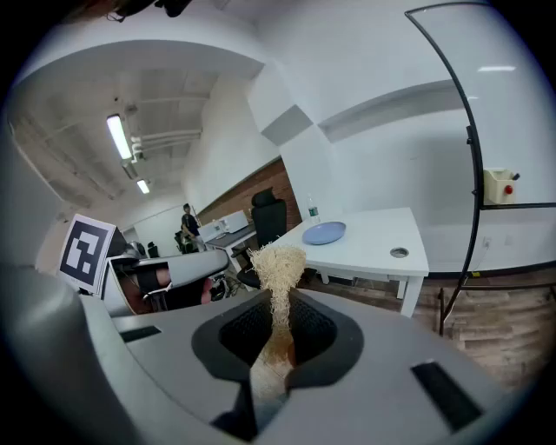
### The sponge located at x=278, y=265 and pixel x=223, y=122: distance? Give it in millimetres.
2229mm

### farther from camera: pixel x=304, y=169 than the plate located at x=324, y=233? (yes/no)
Yes

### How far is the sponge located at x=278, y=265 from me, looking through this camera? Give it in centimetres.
9.7cm

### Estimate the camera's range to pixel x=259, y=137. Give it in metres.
1.269m

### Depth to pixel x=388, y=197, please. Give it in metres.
0.829m

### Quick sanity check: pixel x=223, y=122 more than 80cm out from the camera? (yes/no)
Yes

